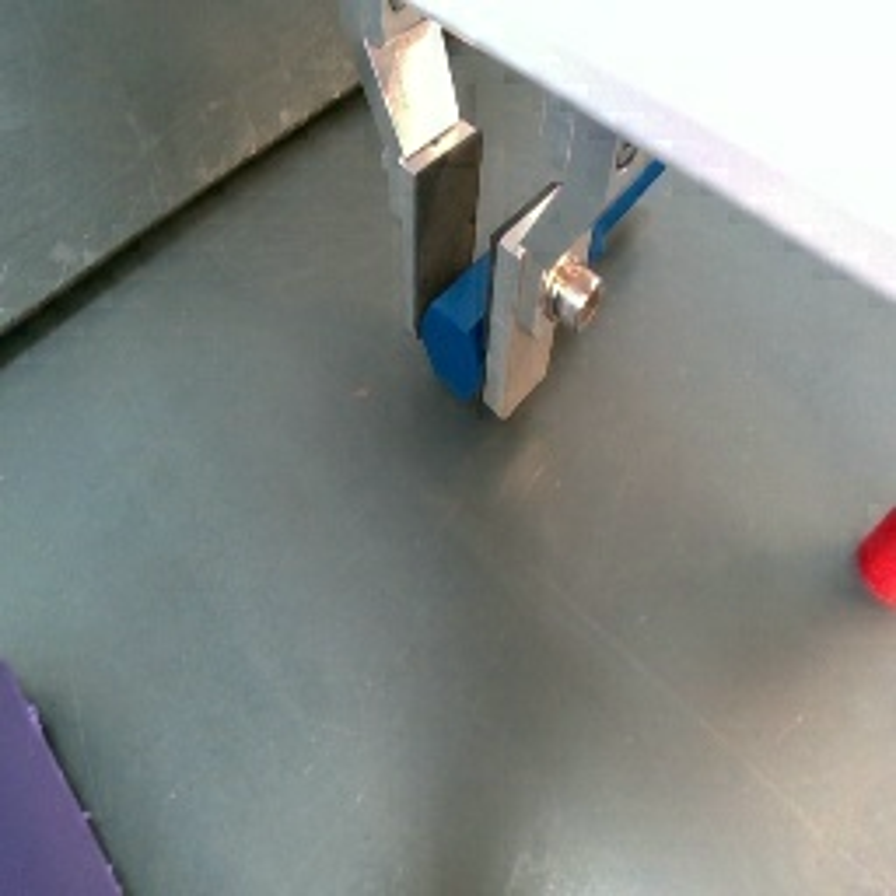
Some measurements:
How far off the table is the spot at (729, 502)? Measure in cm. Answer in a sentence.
Its height is 0.0 centimeters.
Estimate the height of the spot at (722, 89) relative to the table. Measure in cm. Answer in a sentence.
Its height is 9.0 centimeters.
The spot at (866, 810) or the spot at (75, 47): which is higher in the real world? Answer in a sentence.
It's the spot at (75, 47).
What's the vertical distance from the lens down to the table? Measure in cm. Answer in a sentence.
The camera is at 12.1 centimeters.
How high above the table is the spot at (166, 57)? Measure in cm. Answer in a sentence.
It's 3.3 centimeters up.
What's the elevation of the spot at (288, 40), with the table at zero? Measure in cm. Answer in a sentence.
Its height is 2.4 centimeters.
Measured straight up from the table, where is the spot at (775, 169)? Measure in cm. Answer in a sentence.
Its height is 8.7 centimeters.
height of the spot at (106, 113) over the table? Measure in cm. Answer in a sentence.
Its height is 2.9 centimeters.
